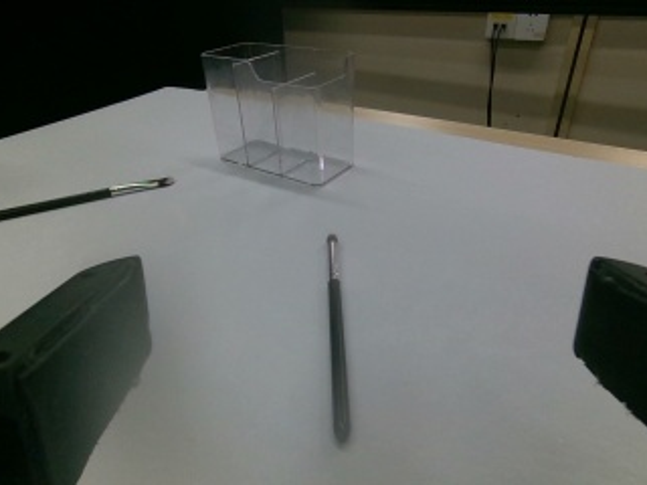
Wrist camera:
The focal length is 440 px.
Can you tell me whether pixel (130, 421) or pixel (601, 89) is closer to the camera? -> Pixel (130, 421)
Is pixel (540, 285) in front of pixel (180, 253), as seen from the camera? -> Yes
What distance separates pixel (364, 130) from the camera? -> About 486 millimeters
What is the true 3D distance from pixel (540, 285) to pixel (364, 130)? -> About 285 millimeters
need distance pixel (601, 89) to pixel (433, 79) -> About 510 millimeters
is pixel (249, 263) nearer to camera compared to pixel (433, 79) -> Yes
